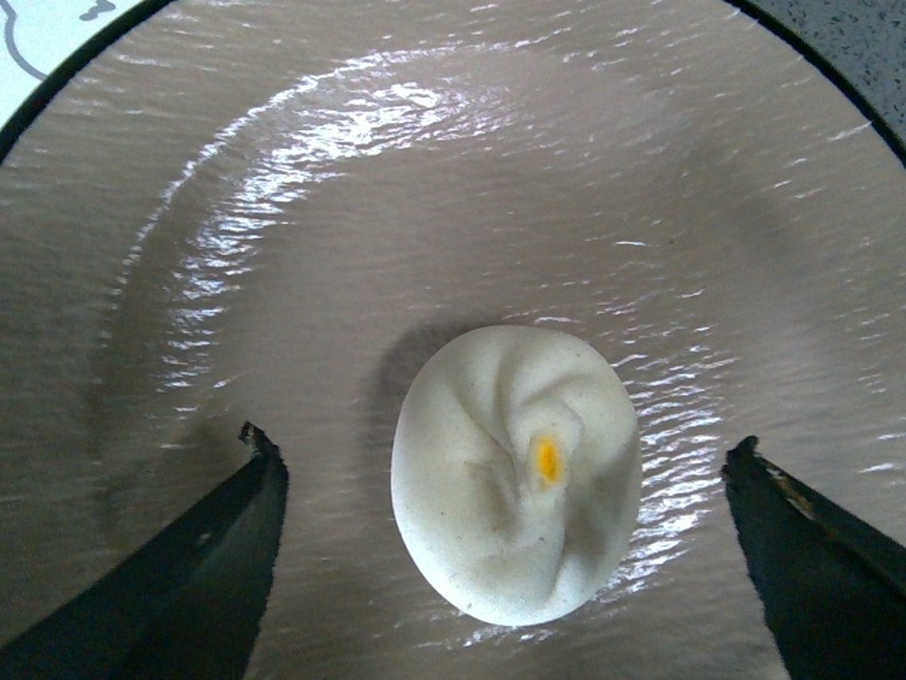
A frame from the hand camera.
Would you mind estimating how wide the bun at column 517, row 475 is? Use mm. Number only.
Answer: 47
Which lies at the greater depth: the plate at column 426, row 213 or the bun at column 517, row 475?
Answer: plate
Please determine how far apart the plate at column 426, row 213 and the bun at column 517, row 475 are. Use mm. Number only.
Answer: 62
